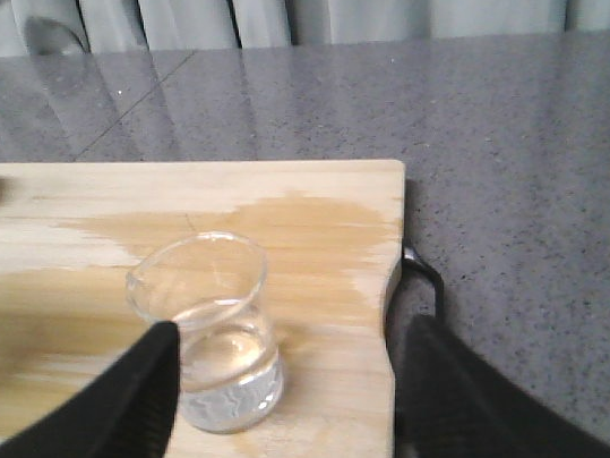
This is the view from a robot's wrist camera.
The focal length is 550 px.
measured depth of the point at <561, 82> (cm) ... 47.0
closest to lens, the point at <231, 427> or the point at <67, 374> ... point at <231, 427>
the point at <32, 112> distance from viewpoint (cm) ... 55.3
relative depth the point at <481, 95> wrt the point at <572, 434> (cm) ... 39.2
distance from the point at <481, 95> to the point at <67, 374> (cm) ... 38.0
